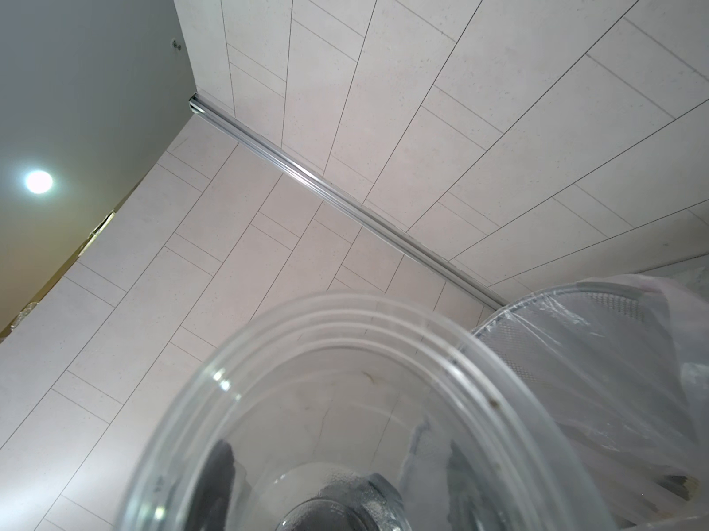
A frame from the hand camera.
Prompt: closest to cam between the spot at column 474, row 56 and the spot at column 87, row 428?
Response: The spot at column 474, row 56.

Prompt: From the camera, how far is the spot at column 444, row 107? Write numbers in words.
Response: Nineteen inches.

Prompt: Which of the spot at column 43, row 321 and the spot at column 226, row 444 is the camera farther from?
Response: The spot at column 43, row 321.

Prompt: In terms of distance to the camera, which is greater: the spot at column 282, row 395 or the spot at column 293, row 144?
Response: The spot at column 293, row 144.

